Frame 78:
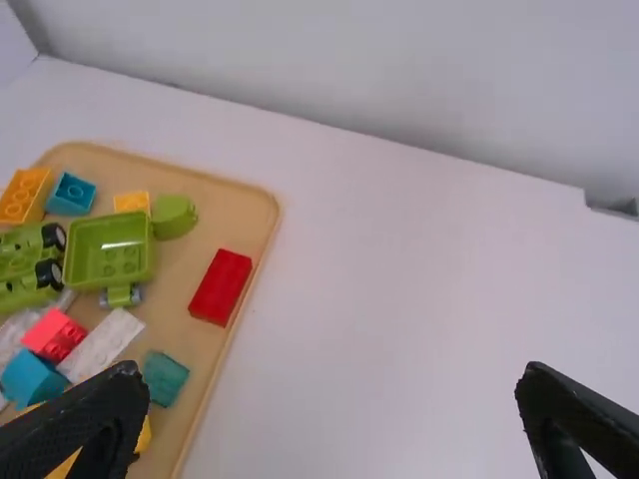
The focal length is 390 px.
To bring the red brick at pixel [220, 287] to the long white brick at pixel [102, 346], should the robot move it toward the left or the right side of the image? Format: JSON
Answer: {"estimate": "left"}
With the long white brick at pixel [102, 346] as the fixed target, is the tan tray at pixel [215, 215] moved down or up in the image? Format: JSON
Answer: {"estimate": "down"}
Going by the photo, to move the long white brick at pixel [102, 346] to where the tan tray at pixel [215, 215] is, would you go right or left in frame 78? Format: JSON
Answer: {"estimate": "right"}
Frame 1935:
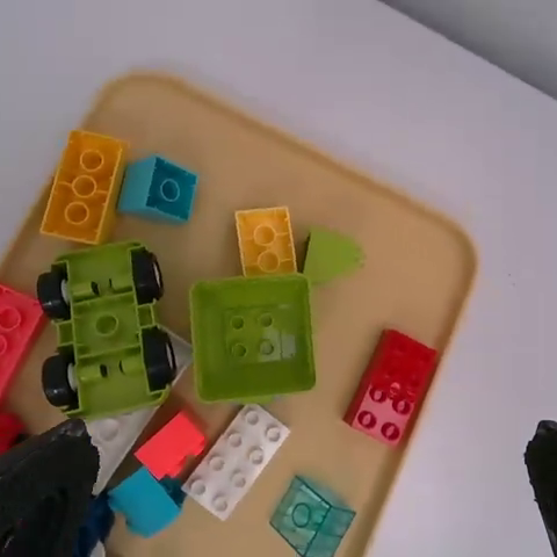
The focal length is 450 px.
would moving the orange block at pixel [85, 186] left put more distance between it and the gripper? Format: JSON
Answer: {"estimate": true}
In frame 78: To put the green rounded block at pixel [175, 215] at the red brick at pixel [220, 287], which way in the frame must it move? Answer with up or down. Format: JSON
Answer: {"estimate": "down"}
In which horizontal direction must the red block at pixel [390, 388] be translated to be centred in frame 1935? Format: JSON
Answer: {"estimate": "left"}
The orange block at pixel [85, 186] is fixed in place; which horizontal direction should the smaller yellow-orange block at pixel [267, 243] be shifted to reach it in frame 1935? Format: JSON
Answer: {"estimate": "left"}
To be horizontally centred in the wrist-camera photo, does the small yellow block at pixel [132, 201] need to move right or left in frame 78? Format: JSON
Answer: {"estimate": "right"}
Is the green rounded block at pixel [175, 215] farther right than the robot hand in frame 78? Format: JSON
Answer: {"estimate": false}
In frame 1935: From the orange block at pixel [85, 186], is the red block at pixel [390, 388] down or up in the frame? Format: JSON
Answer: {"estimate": "down"}
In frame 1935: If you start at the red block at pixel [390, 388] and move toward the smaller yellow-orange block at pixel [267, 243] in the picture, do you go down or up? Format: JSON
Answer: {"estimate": "up"}
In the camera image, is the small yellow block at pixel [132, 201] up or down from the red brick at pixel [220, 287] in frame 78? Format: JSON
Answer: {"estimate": "up"}
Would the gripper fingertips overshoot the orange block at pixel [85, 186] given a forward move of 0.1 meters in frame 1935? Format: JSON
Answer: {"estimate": false}
